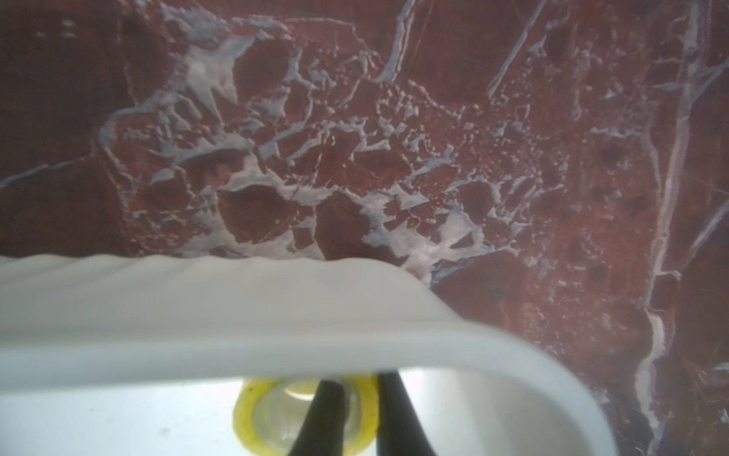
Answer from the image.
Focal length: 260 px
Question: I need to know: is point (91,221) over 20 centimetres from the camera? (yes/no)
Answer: no

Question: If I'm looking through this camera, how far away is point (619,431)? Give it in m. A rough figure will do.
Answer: 0.15 metres

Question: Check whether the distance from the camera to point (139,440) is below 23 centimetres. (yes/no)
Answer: yes

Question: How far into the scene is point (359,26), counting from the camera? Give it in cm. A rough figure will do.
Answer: 9 centimetres

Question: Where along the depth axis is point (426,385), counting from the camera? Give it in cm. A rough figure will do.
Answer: 11 centimetres

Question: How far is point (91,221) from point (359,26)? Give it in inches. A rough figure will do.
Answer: 4 inches

